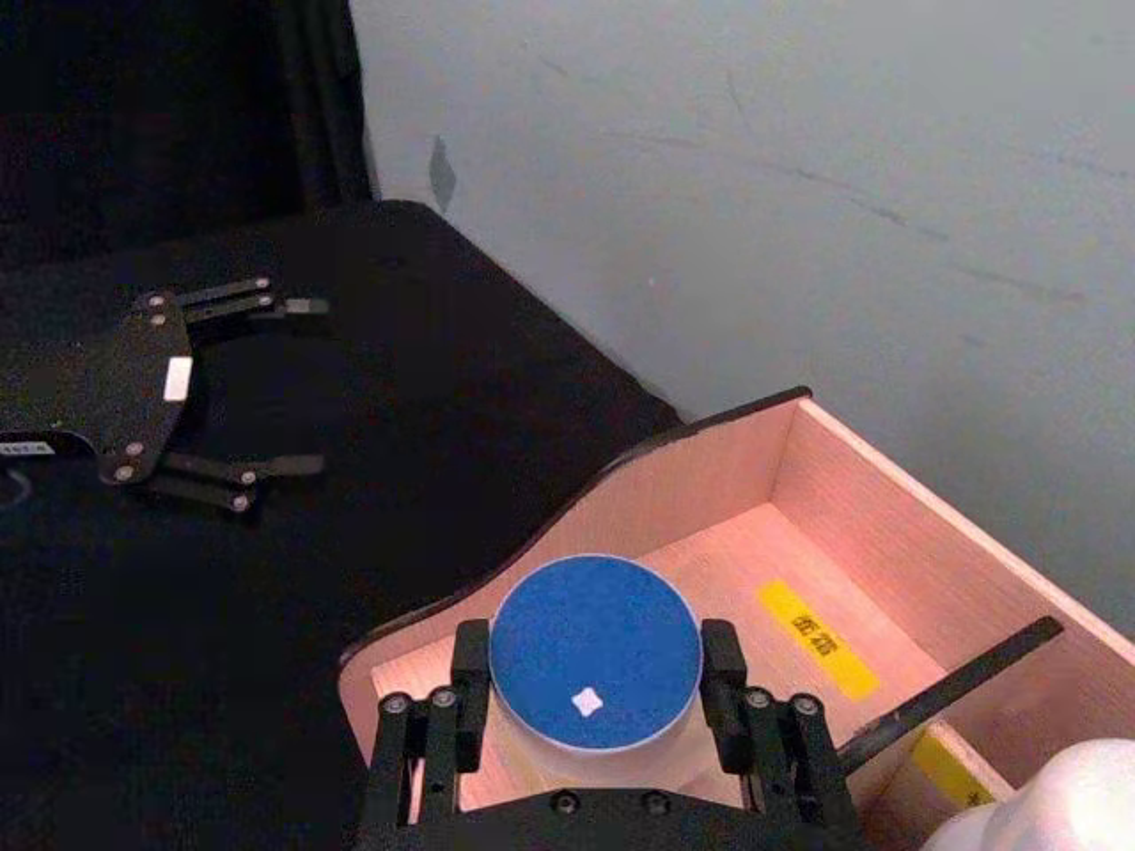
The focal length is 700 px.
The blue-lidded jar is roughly 5 cm across.
